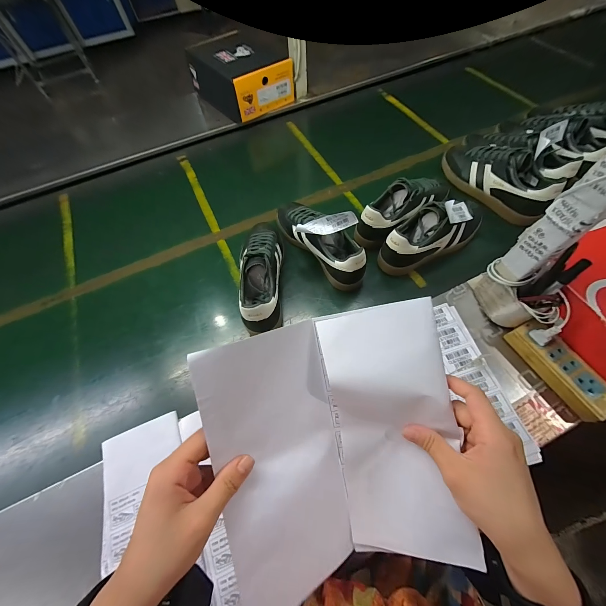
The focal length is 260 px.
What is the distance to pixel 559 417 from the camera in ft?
1.292

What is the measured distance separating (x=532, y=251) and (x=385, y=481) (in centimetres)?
36.6

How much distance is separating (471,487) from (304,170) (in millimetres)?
1096

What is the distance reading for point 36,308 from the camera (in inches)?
22.86

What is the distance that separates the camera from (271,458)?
0.250 metres

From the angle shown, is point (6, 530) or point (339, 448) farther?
point (6, 530)

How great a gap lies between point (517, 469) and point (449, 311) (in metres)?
0.311

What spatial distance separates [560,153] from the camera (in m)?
0.603

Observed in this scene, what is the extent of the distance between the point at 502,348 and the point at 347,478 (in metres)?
0.361

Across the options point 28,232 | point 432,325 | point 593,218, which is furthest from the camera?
point 28,232

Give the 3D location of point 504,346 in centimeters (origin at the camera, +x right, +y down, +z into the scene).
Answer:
(34.8, 7.5, 45.0)

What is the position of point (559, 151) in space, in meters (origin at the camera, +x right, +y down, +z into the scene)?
(0.598, -0.353, 0.606)

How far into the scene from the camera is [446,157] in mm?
676

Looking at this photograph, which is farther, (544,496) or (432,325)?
(544,496)

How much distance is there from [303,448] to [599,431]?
0.799 meters

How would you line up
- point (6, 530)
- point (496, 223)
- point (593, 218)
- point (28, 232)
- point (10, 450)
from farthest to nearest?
point (28, 232) → point (496, 223) → point (10, 450) → point (6, 530) → point (593, 218)

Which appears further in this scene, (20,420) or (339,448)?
(20,420)

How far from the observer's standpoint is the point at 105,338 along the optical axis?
1.729 feet

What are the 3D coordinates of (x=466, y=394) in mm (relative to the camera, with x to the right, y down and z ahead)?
(154, 86, 246)

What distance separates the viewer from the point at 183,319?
0.533m

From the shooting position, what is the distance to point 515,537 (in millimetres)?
191

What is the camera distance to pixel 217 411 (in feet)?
0.713

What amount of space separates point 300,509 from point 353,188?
673 millimetres
